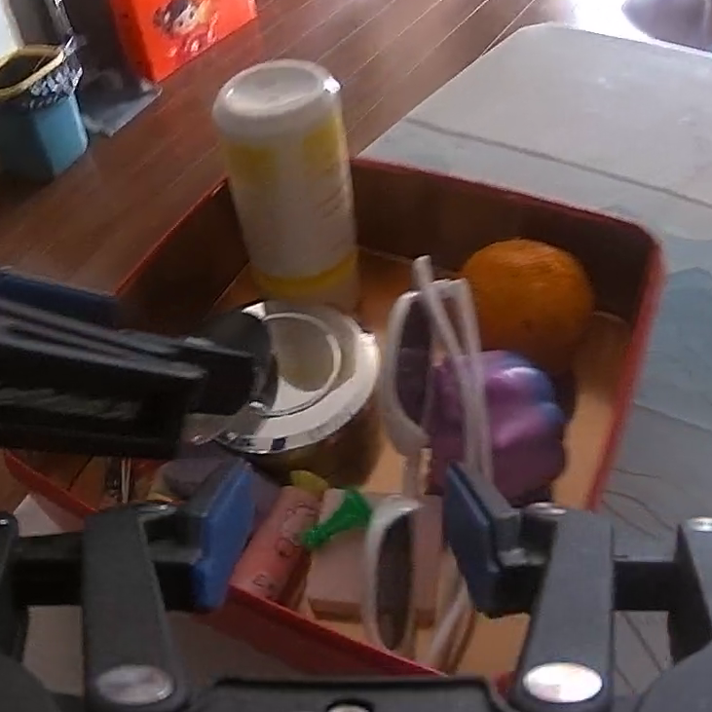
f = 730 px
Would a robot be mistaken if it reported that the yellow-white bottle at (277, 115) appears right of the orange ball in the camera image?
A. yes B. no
A
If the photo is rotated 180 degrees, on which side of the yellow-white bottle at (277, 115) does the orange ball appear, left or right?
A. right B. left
B
